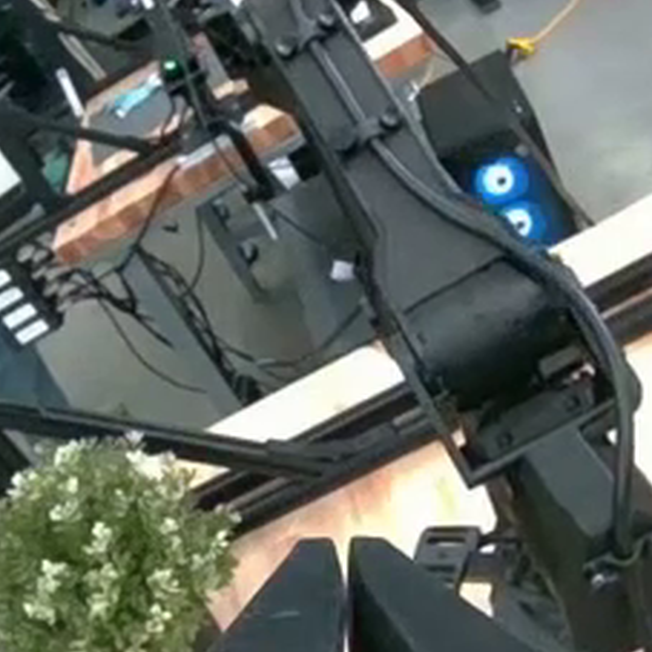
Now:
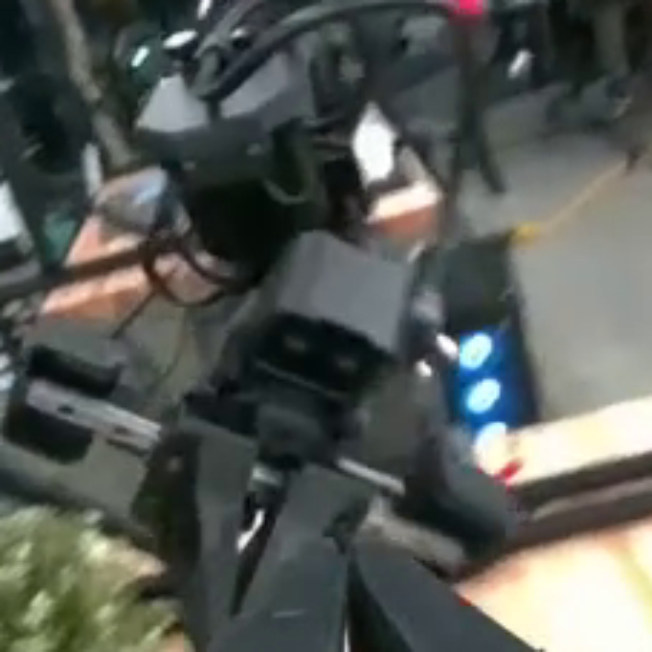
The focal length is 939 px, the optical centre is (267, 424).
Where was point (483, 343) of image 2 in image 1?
[506, 167]
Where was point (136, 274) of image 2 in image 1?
[137, 187]
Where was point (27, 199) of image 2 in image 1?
[10, 142]
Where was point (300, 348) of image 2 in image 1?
moved
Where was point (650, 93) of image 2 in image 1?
out of view
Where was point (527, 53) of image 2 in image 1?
out of view
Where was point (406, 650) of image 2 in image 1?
on the gripper
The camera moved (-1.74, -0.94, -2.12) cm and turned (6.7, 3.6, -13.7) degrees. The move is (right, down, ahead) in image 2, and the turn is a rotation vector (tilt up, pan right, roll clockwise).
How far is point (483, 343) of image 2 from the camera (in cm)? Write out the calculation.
Same point in image 1: (506, 167)
Lens distortion: small
With the camera's turn undone = (506, 167) rotated by (-6.7, -3.6, 13.7) degrees = (479, 338)
Disparity in y = 338 − 343 = -5 px, too small to triangulate
Estimated depth ≈ 214.6 cm
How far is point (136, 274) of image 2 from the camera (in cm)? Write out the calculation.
Same point in image 1: (137, 187)
Lens distortion: small
With the camera's turn undone = (137, 187) rotated by (-6.7, -3.6, 13.7) degrees = (127, 268)
Disparity in x = 127 − 136 = -9 px, too small to triangulate
Estimated depth ≈ 179.1 cm
